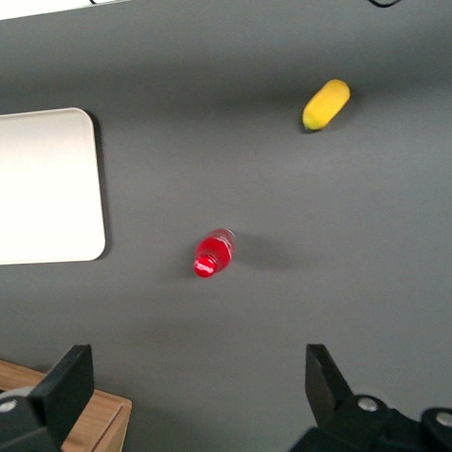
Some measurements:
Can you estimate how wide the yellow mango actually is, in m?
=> 0.043 meters
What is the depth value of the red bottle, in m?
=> 0.484 meters
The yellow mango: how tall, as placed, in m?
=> 0.048 meters
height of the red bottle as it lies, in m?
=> 0.185 meters
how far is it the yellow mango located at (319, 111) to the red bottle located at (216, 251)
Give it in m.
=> 0.266 meters
